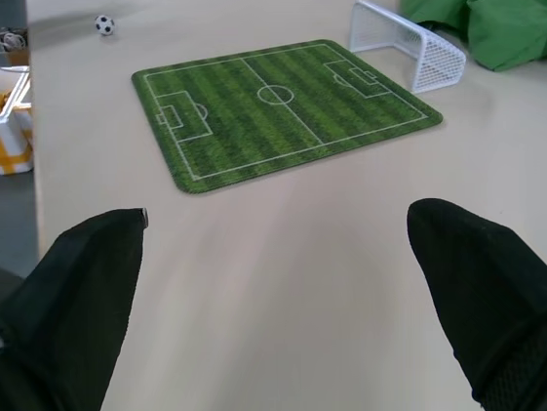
Depth to the spot at 514,259, please. Report lengths in cm. No need to be exact.
Answer: ~7 centimetres
Estimate the true distance between the spot at 126,54 and the mat at 279,105. Report lengths in cm. No need to be exact.
Answer: ~20 centimetres
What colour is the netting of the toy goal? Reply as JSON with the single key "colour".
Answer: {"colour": "white"}
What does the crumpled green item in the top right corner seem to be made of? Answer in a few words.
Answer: Fabric or similar soft material
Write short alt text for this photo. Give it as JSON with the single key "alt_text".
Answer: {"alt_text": "A tabletop with a small football pitch mat, a toy goal and a miniature football, seen between two dark gripper fingers."}
From where this photo was taken, how far away is the mat at 279,105 (cm)? No need to be exact.
Answer: ~34 centimetres
